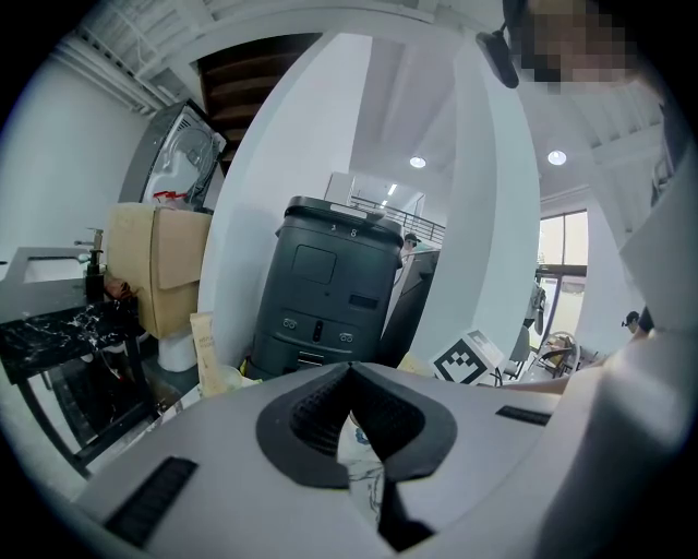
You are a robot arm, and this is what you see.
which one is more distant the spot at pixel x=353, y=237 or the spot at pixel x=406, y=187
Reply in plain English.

Farther: the spot at pixel x=406, y=187

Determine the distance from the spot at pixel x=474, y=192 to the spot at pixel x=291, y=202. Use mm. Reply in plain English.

Looks like 615mm.

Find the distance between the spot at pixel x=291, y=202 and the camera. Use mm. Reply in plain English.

Around 564mm.

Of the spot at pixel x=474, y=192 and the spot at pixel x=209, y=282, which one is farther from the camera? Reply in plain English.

The farther one is the spot at pixel x=209, y=282.

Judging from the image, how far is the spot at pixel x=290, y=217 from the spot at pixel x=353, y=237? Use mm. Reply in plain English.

That's roughly 270mm.

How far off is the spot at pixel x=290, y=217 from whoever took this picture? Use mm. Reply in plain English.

624mm.

